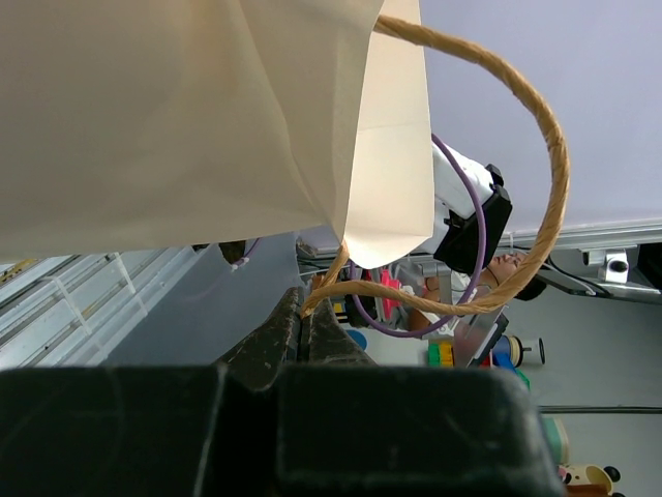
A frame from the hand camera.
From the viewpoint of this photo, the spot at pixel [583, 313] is 312.2 centimetres away.
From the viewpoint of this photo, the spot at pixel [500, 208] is 49.5 centimetres away.
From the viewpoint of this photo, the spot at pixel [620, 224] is 77.6 centimetres away.
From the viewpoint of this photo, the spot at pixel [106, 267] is 38.9 centimetres away.
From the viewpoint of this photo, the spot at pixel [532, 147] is 75.5 centimetres away.
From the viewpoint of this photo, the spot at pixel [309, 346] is 9.1 centimetres away.
